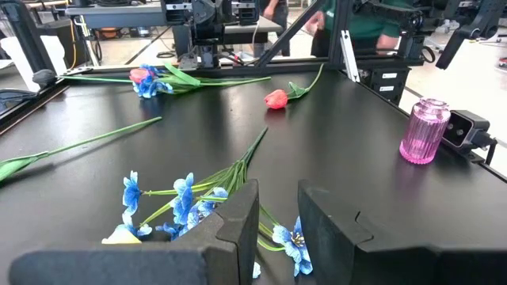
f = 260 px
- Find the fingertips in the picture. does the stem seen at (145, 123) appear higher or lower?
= Higher
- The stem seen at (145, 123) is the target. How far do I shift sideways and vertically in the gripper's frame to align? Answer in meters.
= 0.212 left, 0.066 down
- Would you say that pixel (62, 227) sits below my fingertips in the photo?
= Yes
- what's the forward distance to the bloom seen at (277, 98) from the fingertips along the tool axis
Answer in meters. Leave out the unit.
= 0.409
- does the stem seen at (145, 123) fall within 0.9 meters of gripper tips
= Yes
